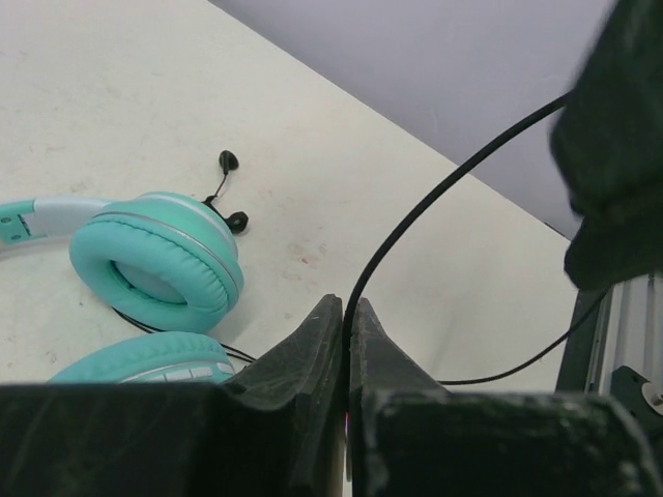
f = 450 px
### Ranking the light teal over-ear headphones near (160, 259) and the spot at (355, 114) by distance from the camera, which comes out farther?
the spot at (355, 114)

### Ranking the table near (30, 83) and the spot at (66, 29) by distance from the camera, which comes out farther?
the spot at (66, 29)

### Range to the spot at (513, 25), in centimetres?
about 47.2 cm

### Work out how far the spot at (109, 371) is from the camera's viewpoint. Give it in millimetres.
about 177 mm

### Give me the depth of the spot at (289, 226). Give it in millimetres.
about 367 mm

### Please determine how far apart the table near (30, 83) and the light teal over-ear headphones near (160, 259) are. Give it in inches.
about 10.6 in

